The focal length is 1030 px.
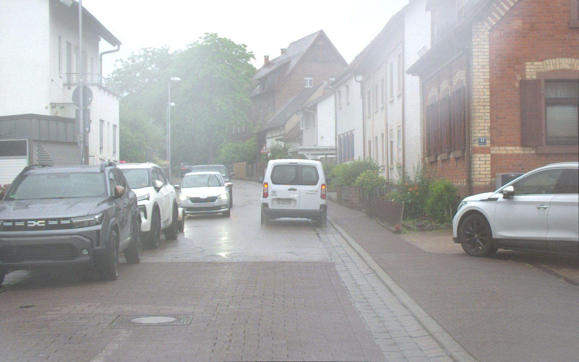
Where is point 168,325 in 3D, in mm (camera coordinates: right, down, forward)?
(-1174, 1452, 10192)

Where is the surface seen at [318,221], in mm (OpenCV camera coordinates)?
(828, 1181, 27695)

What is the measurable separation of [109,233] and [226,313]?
3085 millimetres

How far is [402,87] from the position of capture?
132 ft

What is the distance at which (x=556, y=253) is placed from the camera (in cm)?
1563

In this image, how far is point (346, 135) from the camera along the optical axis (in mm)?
66993

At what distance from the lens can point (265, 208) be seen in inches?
1052

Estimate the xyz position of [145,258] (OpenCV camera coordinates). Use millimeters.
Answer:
(-2288, 1301, 16600)

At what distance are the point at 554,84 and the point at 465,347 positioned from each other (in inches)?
638

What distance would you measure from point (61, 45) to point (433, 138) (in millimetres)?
13787

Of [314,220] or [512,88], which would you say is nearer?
[512,88]

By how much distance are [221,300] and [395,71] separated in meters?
31.1

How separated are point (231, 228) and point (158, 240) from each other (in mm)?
7813

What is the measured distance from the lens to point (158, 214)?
19.3m

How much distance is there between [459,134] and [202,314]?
16902 mm

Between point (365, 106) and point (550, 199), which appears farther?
point (365, 106)

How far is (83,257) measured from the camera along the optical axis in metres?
13.5

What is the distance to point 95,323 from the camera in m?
10.4

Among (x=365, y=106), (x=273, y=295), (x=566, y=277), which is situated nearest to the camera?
(x=273, y=295)

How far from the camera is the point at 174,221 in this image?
2113 cm

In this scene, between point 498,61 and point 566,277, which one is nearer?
point 566,277

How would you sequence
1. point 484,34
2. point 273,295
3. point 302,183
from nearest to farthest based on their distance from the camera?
point 273,295 → point 484,34 → point 302,183

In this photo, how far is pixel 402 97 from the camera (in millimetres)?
41713
